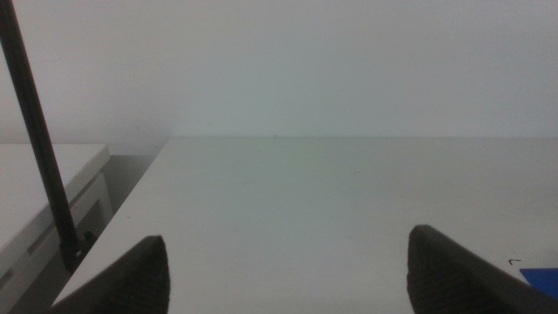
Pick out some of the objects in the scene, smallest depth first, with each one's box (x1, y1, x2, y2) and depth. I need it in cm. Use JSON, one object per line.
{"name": "black metal pole", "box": [0, 0, 86, 272], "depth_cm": 38.1}
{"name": "white side table", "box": [0, 144, 113, 313], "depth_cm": 43.4}
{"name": "white side table", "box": [58, 138, 558, 314], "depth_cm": 43.5}

